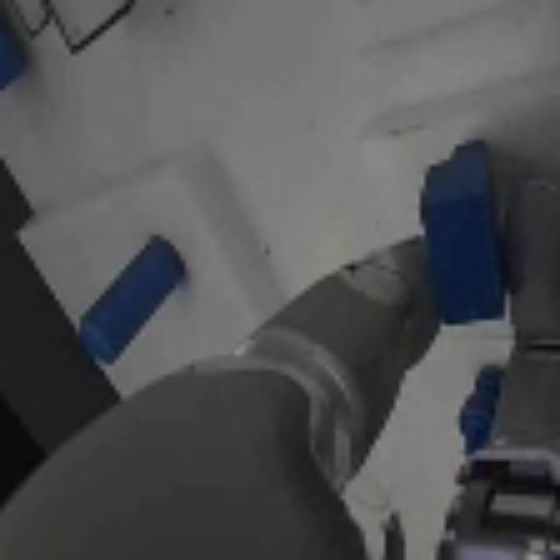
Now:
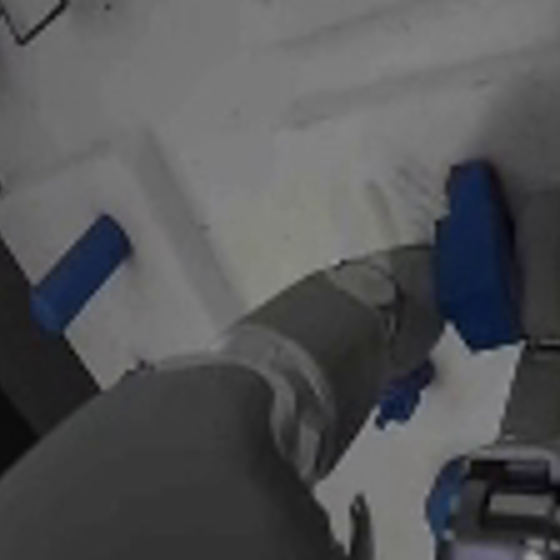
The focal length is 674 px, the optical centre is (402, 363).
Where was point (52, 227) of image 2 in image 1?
[95, 254]
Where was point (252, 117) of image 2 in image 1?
[335, 129]
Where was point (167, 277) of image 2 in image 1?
[225, 302]
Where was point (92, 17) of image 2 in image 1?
[151, 23]
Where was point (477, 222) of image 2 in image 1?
out of view
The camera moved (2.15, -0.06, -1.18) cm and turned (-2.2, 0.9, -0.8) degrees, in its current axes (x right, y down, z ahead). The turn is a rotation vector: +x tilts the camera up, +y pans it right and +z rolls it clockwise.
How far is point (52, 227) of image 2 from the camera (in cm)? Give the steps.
In image 1: (95, 254)
Lens distortion: too large to triangulate
Depth by eye ≈ 25.2 cm
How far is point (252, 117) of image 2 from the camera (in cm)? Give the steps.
In image 1: (335, 129)
Lens distortion: too large to triangulate
Depth by eye ≈ 17.4 cm
